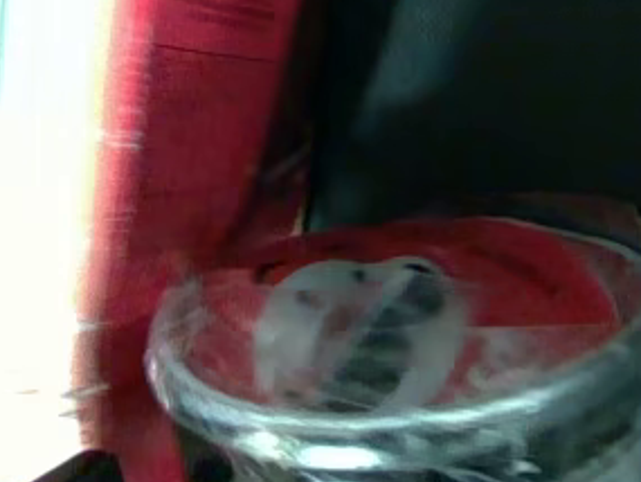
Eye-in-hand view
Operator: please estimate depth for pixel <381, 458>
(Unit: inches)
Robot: I'd estimate 2.7 inches.
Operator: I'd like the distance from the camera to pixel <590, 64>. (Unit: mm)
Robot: Around 116 millimetres.
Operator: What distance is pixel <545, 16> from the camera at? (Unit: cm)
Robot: Its depth is about 11.7 centimetres.
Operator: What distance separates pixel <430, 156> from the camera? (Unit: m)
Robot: It's 0.127 metres away.
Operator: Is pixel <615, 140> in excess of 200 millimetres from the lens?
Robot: No
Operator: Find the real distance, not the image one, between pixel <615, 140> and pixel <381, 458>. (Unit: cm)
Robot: About 7.5 centimetres, straight-line.
